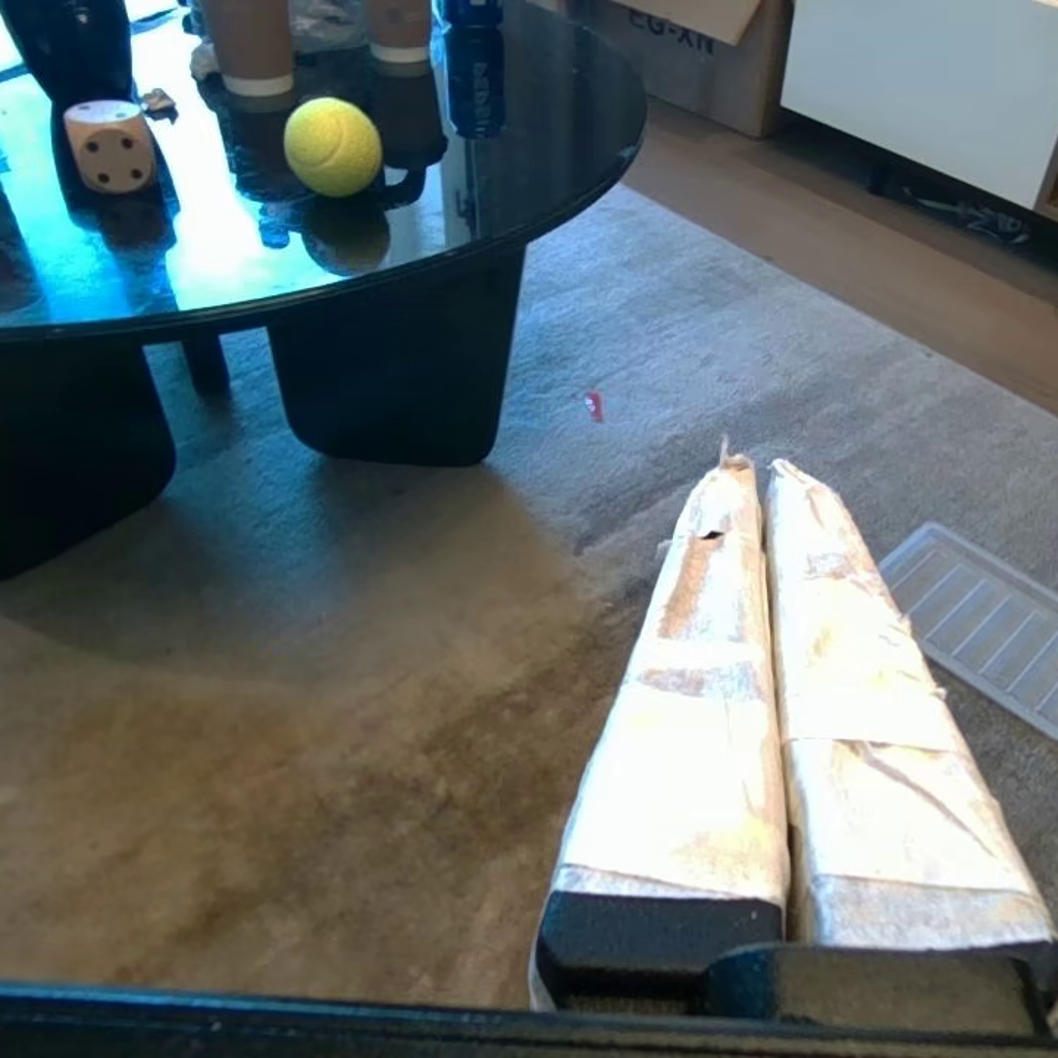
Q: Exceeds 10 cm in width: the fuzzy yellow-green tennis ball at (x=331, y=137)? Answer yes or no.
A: no
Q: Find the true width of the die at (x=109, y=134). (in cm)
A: It measures about 5.2 cm.
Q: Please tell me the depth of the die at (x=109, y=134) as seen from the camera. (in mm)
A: The camera is 643 mm from the die at (x=109, y=134).
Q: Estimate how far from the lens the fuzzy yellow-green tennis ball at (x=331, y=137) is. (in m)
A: Roughly 0.654 m from the viewpoint.
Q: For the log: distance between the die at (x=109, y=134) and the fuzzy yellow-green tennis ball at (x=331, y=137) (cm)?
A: Around 14.9 cm, point to point.
